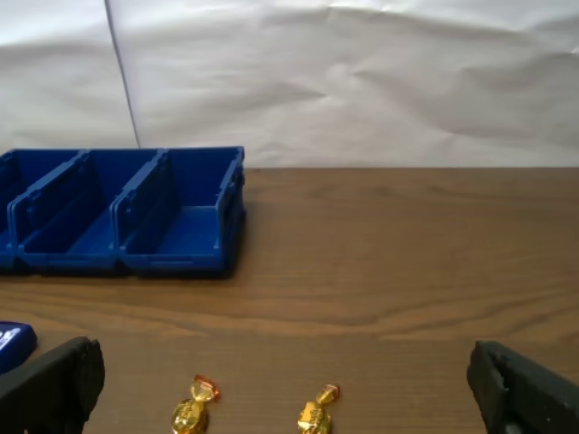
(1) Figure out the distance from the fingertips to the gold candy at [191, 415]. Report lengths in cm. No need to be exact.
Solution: 19
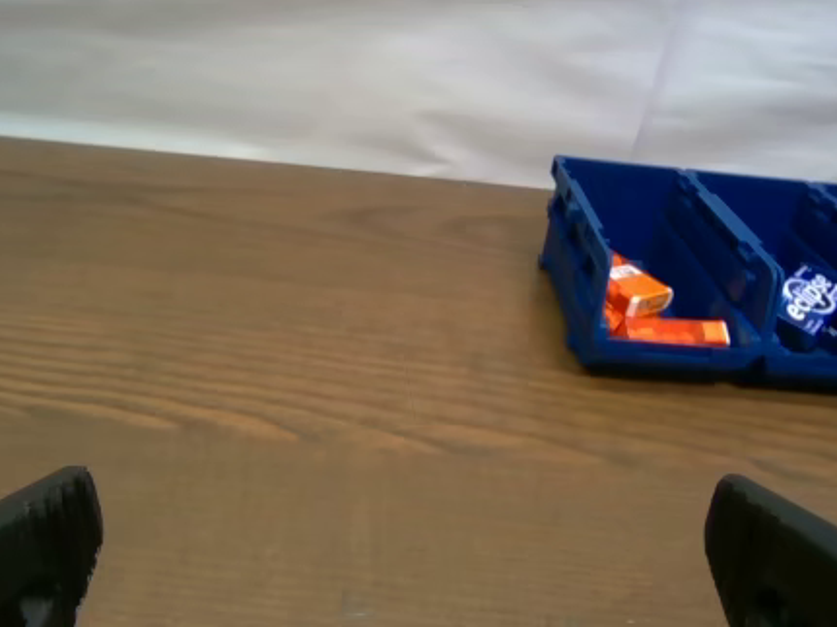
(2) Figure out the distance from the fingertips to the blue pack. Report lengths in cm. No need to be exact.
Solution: 39
